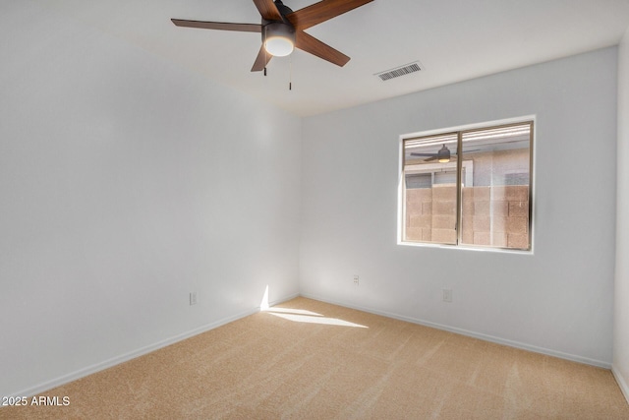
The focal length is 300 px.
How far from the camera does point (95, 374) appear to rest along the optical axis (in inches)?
91.2

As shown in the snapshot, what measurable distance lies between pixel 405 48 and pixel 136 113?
237cm

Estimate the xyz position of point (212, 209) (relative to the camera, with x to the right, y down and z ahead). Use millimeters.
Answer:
(-1099, -11, 3258)

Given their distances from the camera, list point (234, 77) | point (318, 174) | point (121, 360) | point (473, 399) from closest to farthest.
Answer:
point (473, 399)
point (121, 360)
point (234, 77)
point (318, 174)

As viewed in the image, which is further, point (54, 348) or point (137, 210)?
point (137, 210)

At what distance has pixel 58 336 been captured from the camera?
7.13 ft

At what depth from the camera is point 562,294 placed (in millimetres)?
2662

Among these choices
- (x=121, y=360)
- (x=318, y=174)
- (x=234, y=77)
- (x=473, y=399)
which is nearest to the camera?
(x=473, y=399)

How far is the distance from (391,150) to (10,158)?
11.2ft

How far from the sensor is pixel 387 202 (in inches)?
146

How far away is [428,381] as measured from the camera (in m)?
2.29

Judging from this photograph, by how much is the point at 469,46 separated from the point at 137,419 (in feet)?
11.8

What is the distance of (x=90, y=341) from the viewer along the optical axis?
2.33 metres

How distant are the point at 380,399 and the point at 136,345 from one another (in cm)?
207

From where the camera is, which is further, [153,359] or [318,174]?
[318,174]

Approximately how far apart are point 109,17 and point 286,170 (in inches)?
97.6

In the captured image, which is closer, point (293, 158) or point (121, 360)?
point (121, 360)

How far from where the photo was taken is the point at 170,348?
2771mm

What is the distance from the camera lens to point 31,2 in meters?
2.03

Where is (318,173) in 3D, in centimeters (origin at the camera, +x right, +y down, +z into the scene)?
(6, -52, 431)

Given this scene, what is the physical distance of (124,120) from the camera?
2.53 metres

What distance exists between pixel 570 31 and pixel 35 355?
4507mm

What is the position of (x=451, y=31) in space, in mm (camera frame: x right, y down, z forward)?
(1038, -1347, 2283)
